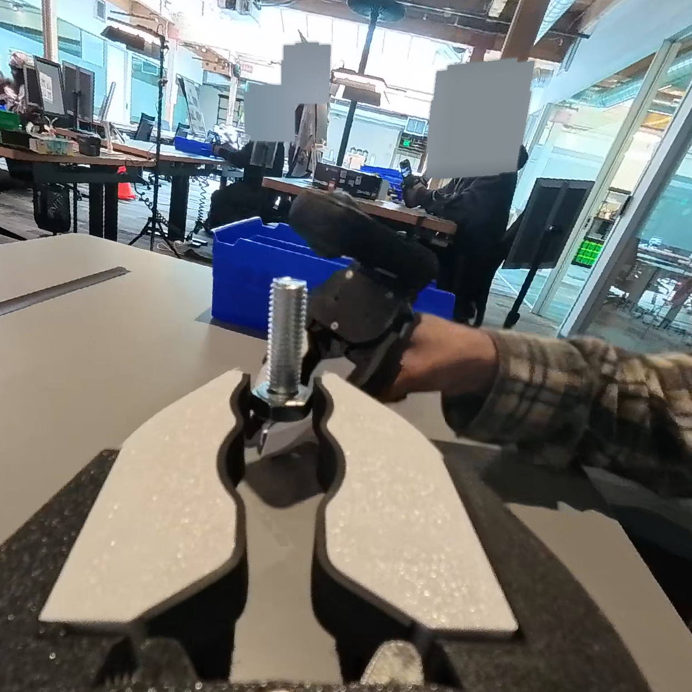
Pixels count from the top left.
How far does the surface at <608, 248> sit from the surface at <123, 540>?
465.1 centimetres

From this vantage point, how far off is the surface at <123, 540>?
6.6 centimetres

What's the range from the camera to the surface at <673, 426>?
37.1 centimetres

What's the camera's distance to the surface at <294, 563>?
23.2 centimetres

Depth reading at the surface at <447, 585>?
6.7 centimetres

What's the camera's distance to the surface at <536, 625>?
6.3 centimetres

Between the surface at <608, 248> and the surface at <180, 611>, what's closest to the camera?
the surface at <180, 611>

